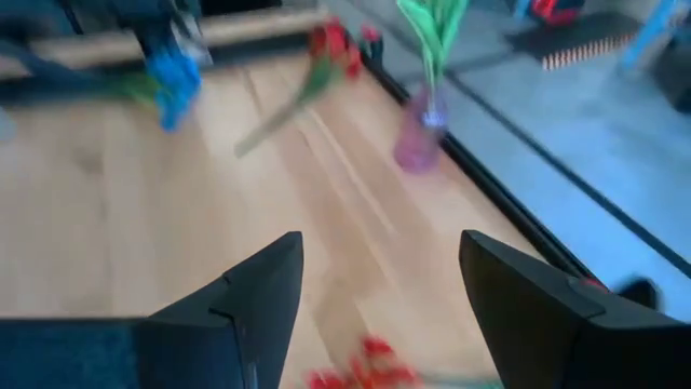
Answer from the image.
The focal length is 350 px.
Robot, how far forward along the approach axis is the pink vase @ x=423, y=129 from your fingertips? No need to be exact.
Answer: around 0.38 m
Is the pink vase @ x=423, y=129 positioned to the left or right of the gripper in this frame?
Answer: right
